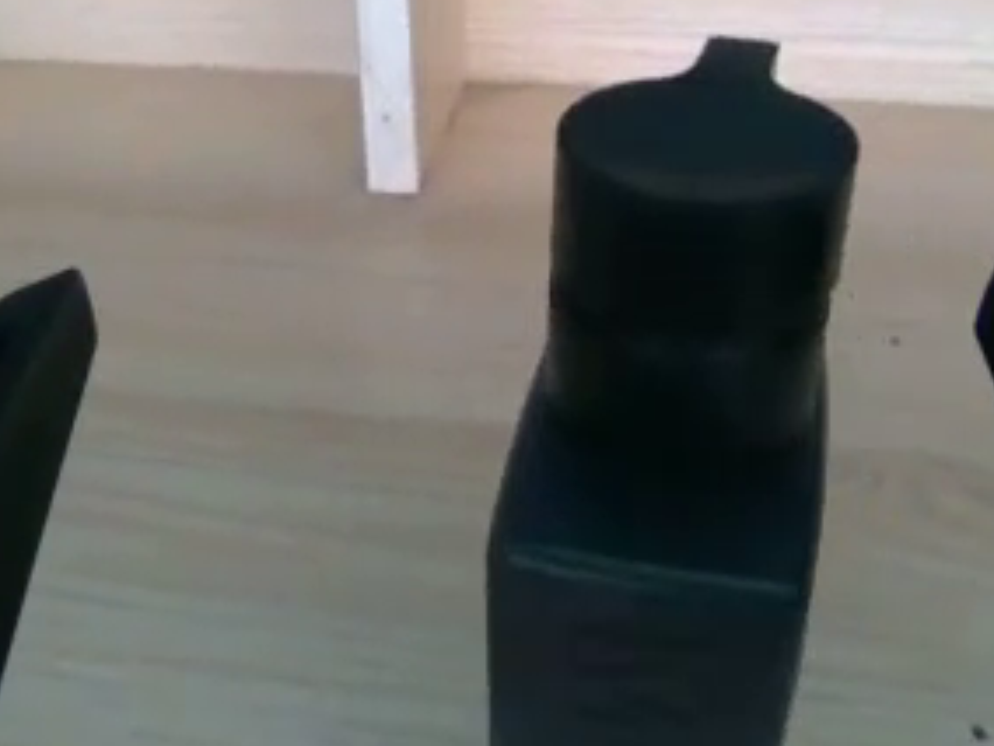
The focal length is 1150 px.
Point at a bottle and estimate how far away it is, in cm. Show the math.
Pixel: (659, 593)
Edges: (509, 465), (821, 509)
Apparent size = √((821 − 509)² + (509 − 465)²) = 315 px
Real size ≈ 3.3 cm
Distance from the camera = focal length × real size / apparent size = 1150 × 3.3 / 315 = 12.0 cm
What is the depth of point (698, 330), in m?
0.113
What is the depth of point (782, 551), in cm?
11.6
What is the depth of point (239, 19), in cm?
48.2
